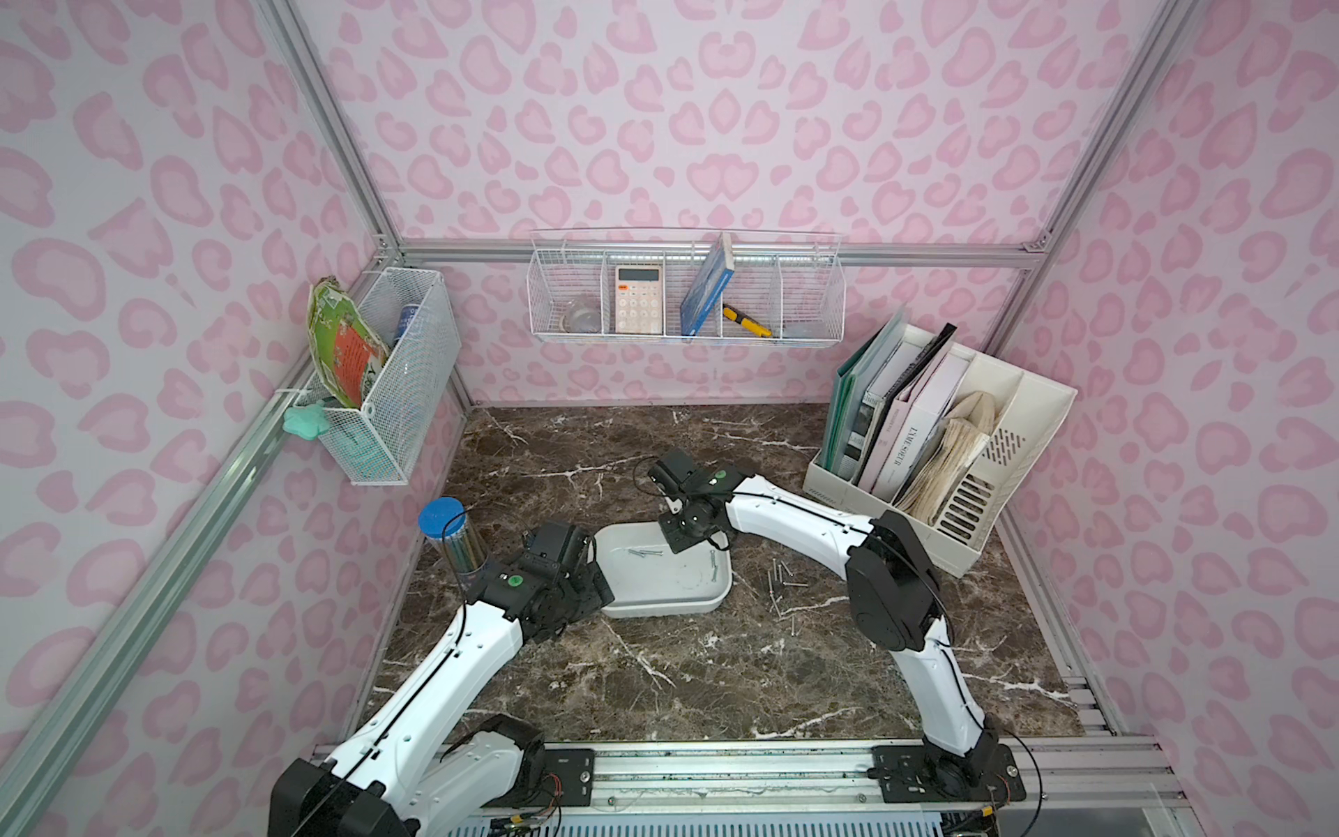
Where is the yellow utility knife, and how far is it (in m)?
(750, 323), 0.994 m
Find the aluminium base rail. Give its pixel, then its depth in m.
(644, 782), 0.762 m
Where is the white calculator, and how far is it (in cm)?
(637, 288), 97.0 cm
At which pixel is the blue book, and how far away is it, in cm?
(712, 279), 89.5 cm
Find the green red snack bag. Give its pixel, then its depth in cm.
(345, 347), 76.7 cm
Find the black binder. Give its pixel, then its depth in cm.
(866, 430), 88.9 cm
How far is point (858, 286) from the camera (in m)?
1.045
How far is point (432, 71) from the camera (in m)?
0.770
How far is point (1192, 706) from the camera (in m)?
0.726
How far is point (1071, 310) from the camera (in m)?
0.941
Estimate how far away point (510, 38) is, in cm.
74.9
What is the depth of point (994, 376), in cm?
91.7
